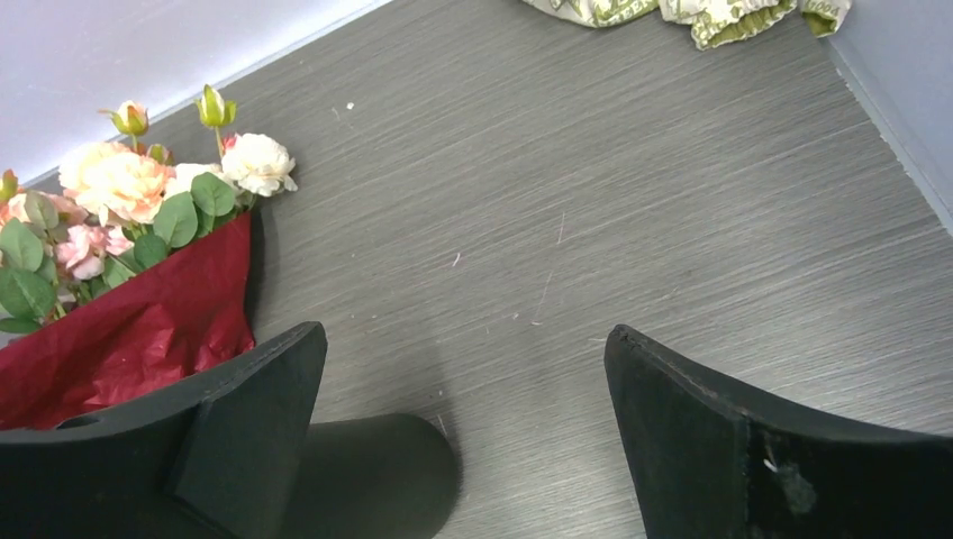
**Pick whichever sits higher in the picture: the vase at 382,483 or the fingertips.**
the fingertips

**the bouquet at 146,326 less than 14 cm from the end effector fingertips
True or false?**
false

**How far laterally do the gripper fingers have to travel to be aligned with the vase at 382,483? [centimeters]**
left: 4.5

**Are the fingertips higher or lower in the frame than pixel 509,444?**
higher

